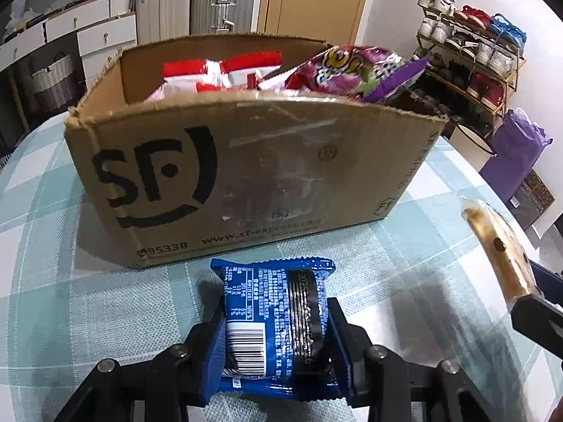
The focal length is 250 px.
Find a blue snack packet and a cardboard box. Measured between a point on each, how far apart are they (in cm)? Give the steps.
Blue snack packet: pixel (277, 303), depth ≈ 11.2 cm
Cardboard box: pixel (182, 177), depth ≈ 11.7 cm
Difference in the image plane ≈ 7.7 cm
Depth difference = 11.7 − 11.2 = 0.5 cm
Total distance = √(difference in the image plane² + depth difference²) = √(7.7² + 0.5²) = 7.7 cm
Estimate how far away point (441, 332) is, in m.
0.17
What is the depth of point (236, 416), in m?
0.12
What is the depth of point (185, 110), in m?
0.09
